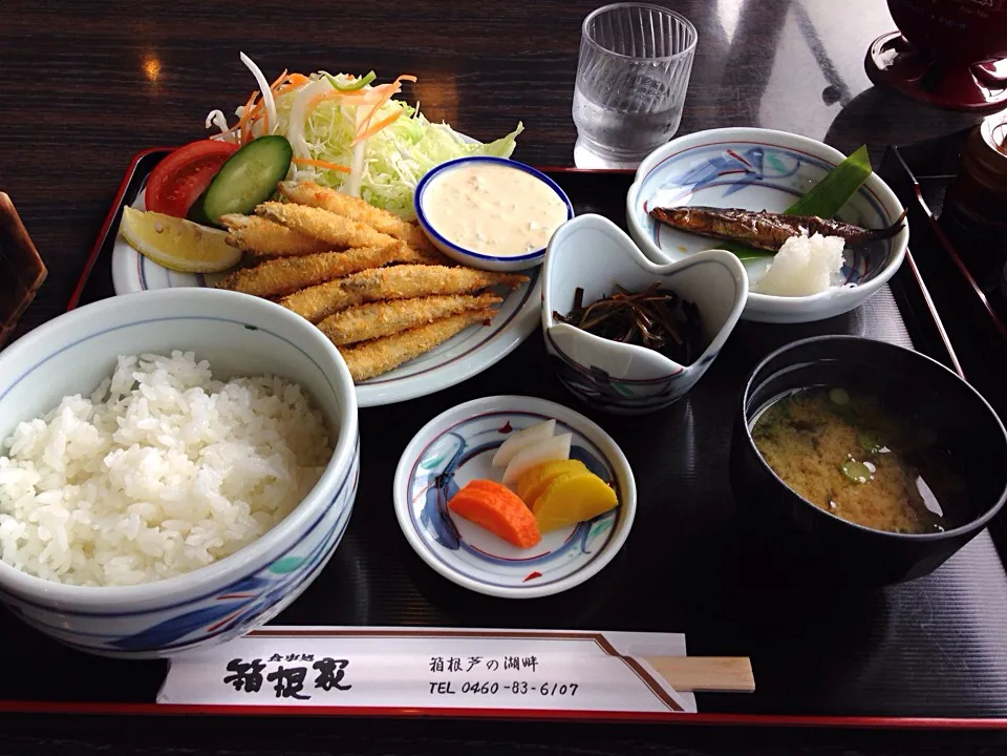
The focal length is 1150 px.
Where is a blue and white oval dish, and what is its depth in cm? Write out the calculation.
Location: (771, 191)
Opposite edges: (641, 166), (901, 258)
Size in the image = √((901 − 641)² + (258 − 166)²) = 276 px
Real size ≈ 14.1 cm
Depth = focal length × real size / size in the image = 1150 × 14.1 / 276 = 58.8 cm
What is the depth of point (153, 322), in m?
0.42
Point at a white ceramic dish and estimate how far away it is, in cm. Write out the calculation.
Location: (402, 378)
Opposite edges: (112, 277), (509, 353)
Size in the image = √((509 − 112)² + (353 − 277)²) = 404 px
Real size ≈ 17.2 cm
Depth = focal length × real size / size in the image = 1150 × 17.2 / 404 = 49.0 cm
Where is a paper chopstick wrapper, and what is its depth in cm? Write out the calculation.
Location: (451, 673)
Opposite edges: (170, 669), (749, 673)
Size in the image = √((749 − 170)² + (673 − 669)²) = 579 px
Real size ≈ 19.8 cm
Depth = focal length × real size / size in the image = 1150 × 19.8 / 579 = 39.3 cm
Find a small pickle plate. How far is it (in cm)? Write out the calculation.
Location: (469, 461)
Opposite edges: (395, 471), (628, 532)
Size in the image = √((628 − 395)² + (532 − 471)²) = 241 px
Real size ≈ 9.2 cm
Depth = focal length × real size / size in the image = 1150 × 9.2 / 241 = 43.9 cm
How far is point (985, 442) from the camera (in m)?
0.42
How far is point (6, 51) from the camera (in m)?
0.69
